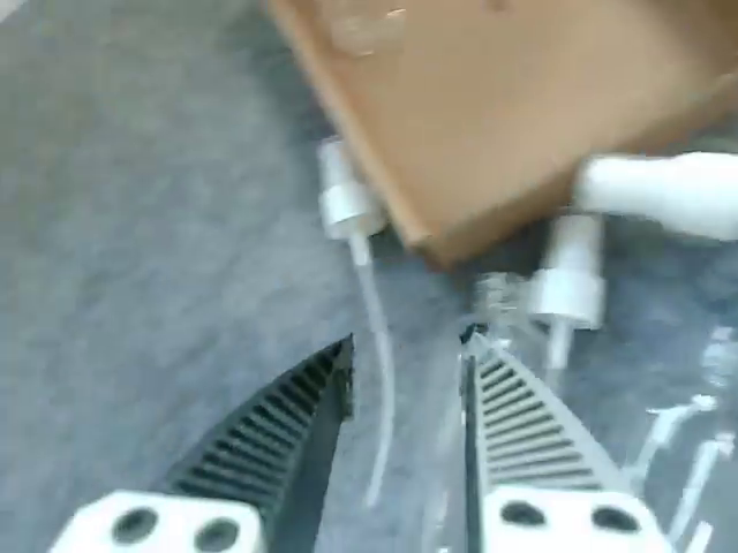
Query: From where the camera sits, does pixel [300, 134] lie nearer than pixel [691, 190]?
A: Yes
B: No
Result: B: No
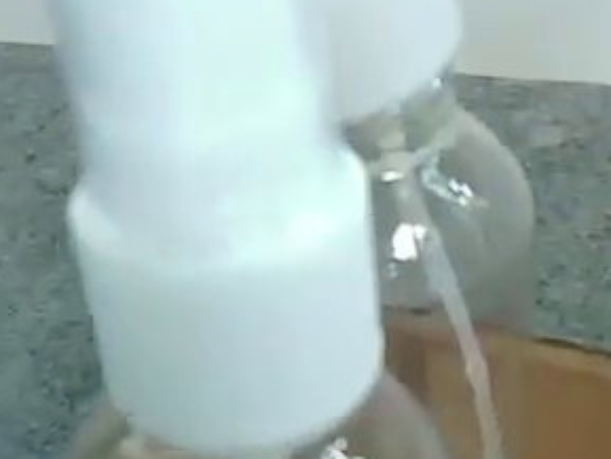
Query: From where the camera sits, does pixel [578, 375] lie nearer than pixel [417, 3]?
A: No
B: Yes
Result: A: No
